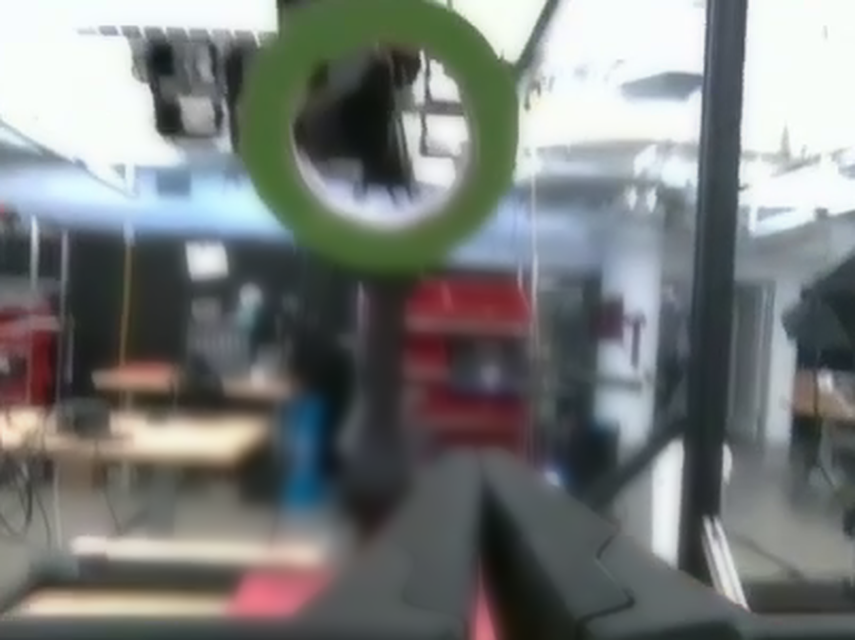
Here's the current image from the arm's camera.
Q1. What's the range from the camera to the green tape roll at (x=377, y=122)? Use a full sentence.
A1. As far as I can tell, the green tape roll at (x=377, y=122) is 0.36 meters from the camera.

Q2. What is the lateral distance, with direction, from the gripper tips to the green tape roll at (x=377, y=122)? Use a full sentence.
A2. The lateral move that lines the hand up with the green tape roll at (x=377, y=122) is 0.03 meters to the left.

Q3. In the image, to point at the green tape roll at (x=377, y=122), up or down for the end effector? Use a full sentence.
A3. For pointing at the green tape roll at (x=377, y=122), the required shift in the wrist image is up.

